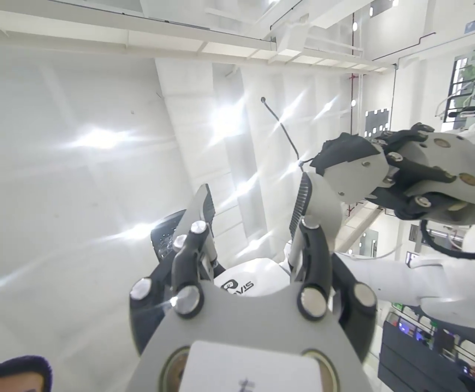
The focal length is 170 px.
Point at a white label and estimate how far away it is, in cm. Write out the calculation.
Pixel: (215, 366)
Opposite edges: (186, 366), (318, 366)
Size in the image = 318 − 186 = 132 px
Physical size ≈ 3.7 cm
Distance from the camera = focal length × physical size / size in the image = 170 × 3.7 / 132 = 4.8 cm
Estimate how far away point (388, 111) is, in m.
6.503
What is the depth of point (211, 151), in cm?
577.6
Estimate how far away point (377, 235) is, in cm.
599.8
